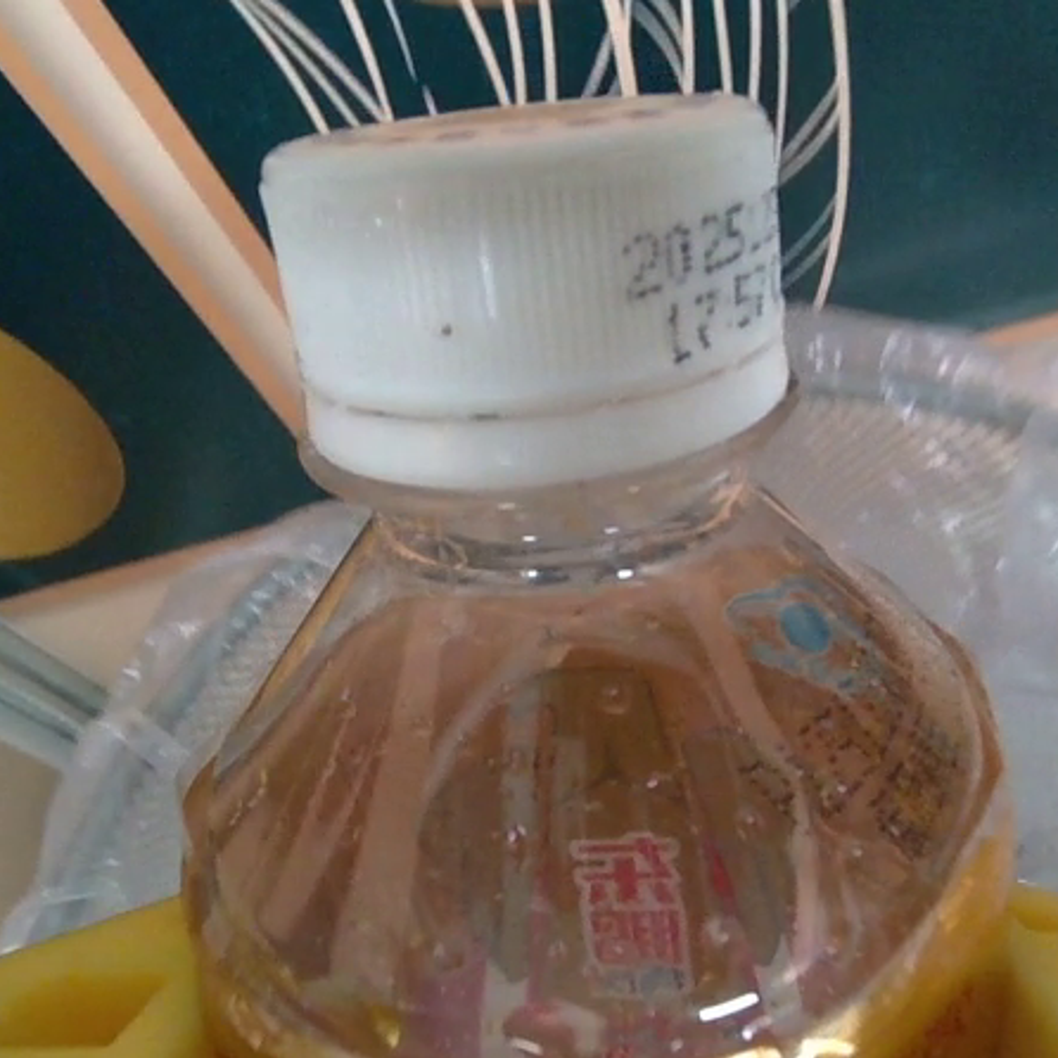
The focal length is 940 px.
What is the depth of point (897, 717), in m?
0.076
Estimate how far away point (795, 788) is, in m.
0.068
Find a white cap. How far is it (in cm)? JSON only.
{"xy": [532, 290], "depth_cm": 6.3}
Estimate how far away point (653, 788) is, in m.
0.067
